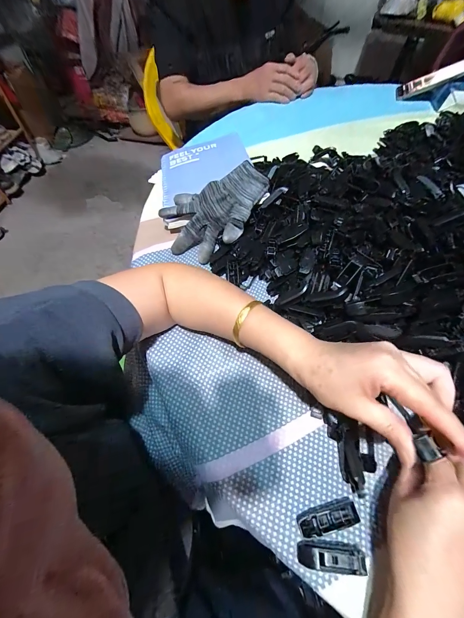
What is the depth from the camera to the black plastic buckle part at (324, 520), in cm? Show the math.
Opposite edges: (299, 528), (356, 508)
True size across the view ≈ 5.6 cm
Apparent size = sqrt((356 - 299)^2 + (528 - 508)^2) = 60 px
Focal length ≈ 270 px
Distance = focal length * true size / apparent size = 270 * 5.6 / 60 = 25.2 cm
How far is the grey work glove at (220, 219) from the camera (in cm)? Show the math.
Opposite edges: (171, 252), (266, 177)
True size across the view ≈ 18.9 cm
Apparent size = sqrt((266 - 171)^2 + (252 - 177)^2) = 121 px
Distance = focal length * true size / apparent size = 270 * 18.9 / 121 = 42.2 cm
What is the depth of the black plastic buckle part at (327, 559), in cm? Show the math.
Opposite edges: (297, 552), (365, 562)
True size across the view ≈ 6.0 cm
Apparent size = sqrt((365 - 297)^2 + (562 - 552)^2) = 69 px
Distance = focal length * true size / apparent size = 270 * 6.0 / 69 = 23.5 cm
